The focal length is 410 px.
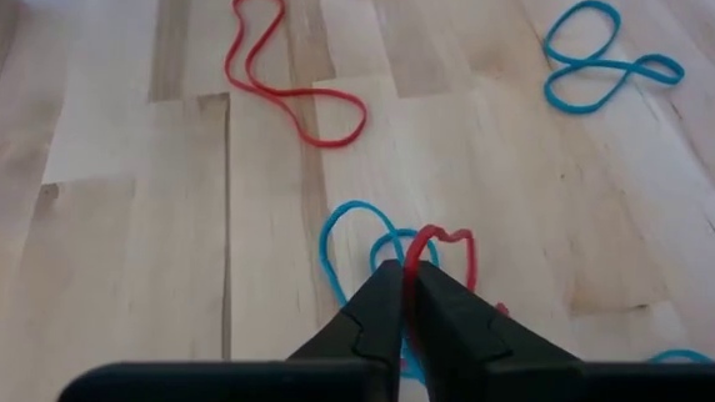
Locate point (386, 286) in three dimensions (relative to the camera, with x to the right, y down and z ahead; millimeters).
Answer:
(6, 18, 87)

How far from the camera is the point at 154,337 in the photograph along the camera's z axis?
0.506 feet

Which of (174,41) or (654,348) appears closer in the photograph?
(654,348)

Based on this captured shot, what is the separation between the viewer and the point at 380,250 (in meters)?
0.169

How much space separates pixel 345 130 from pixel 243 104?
0.056 metres

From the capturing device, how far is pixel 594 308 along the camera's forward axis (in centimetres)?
15.4

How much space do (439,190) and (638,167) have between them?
3.80 inches

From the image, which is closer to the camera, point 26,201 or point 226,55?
point 26,201

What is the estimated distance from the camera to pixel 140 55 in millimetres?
230

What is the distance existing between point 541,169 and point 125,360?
0.193 meters

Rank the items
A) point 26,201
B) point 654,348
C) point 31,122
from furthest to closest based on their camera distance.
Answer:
point 31,122, point 26,201, point 654,348

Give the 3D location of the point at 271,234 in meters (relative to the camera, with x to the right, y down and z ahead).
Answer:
(-0.036, 0.014, 0.174)

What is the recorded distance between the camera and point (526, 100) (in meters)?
0.208

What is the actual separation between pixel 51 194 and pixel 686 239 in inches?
11.10

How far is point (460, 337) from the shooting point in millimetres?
64

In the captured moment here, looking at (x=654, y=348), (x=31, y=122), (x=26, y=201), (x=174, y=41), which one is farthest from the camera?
(x=174, y=41)

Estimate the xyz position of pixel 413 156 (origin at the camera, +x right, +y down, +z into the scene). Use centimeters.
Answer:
(2.7, -2.1, 19.2)

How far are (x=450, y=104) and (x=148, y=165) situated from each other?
151mm

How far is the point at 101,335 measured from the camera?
155 mm

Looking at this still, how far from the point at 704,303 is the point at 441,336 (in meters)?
0.148

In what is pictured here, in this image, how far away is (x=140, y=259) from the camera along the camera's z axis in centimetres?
17.0

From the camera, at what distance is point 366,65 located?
222mm

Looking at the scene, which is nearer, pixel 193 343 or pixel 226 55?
pixel 193 343
